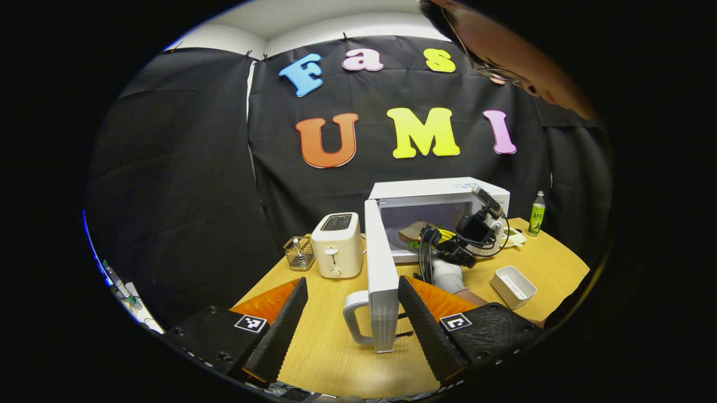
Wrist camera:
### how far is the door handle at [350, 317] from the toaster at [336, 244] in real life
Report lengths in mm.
279

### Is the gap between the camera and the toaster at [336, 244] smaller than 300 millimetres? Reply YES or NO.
NO

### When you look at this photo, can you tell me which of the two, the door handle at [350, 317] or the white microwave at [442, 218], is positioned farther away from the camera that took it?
white microwave

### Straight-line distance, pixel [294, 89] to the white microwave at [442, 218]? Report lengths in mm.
984

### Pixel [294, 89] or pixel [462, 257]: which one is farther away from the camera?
pixel [294, 89]

